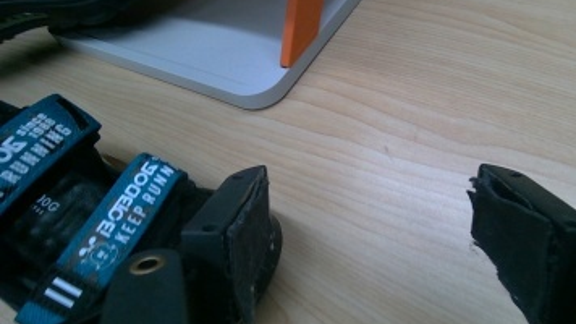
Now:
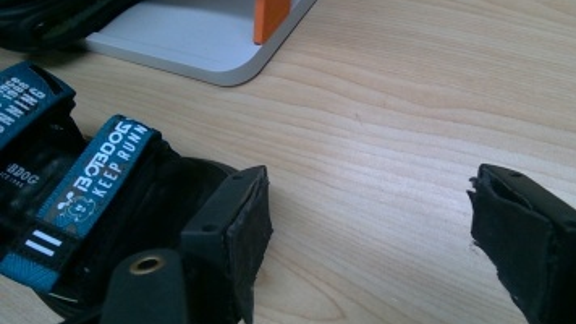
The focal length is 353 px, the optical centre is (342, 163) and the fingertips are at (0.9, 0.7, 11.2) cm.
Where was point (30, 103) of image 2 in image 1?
[55, 140]
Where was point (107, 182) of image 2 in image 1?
[131, 227]
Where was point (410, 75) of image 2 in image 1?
[442, 107]
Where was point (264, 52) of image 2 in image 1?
[291, 76]
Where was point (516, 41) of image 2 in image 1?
[556, 74]
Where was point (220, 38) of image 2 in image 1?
[247, 58]
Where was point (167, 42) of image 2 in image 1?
[191, 60]
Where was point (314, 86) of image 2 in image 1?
[341, 114]
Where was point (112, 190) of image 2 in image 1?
[135, 235]
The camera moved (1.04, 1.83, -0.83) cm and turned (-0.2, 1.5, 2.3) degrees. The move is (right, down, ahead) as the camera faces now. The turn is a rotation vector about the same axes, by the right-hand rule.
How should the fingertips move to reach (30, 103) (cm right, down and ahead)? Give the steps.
Same point in image 1: (55, 140)
Lens distortion: small
Corrected for the turn = (55, 140) rotated by (0.2, -1.5, -2.3) degrees = (39, 150)
Parallax in y = 150 − 103 = 47 px
Pixels from centre = 150 − 163 = -13 px
Depth = (focal length × move down − pixels from centre × move ahead) ÷ parallax = (353 × 1.83 − (-13) × (-0.83)) ÷ 47 = (645.99 − 10.79) ÷ 47 = 635.2 ÷ 47 = 13.5 cm
Right of the camera ≈ -12.1 cm
Down from the camera ≈ -2.3 cm
Offset = (right, down, depth) − fingertips = (-12.1, -2.3, 13.5) − (0.9, 0.7, 11.2) = (-13.0, -3.0, 2.3) cm
Between the fingers? no
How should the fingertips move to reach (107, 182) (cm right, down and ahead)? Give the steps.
Same point in image 1: (131, 227)
Lens distortion: small
Corrected for the turn = (131, 227) rotated by (0.2, -1.5, -2.3) degrees = (121, 235)
Parallax in y = 235 − 182 = 53 px
Pixels from centre = 235 − 163 = 72 px
Depth = (focal length × move down − pixels from centre × move ahead) ÷ parallax = (353 × 1.83 − 72 × (-0.83)) ÷ 53 = (645.99 − (-59.76)) ÷ 53 = 705.75 ÷ 53 = 13.3 cm
Right of the camera = (x − centre x) × depth ÷ focal length = (107 − 342) × 13.3 ÷ 353 = -8.9 cm
Down from the camera = (y − centre y) × depth ÷ focal length = (182 − 163) × 13.3 ÷ 353 = 0.7 cm
Offset = (right, down, depth) − fingertips = (-8.9, 0.7, 13.3) − (0.9, 0.7, 11.2) = (-9.8, 0.0, 2.1) cm
Between the fingers? no
